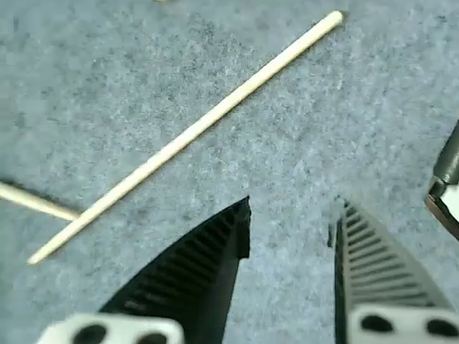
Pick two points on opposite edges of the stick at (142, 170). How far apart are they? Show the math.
Real span ≈ 20.0 cm
Edges: (28, 262), (340, 13)
Span in the image = √((340 − 28)² + (262 − 13)²) = 399 px
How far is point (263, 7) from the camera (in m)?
0.161
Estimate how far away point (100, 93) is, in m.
0.168
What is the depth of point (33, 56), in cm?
15.8
